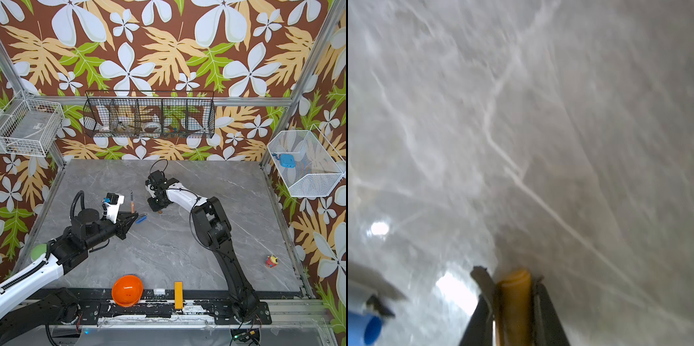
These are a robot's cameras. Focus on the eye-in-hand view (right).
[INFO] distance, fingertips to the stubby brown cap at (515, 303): 5 mm
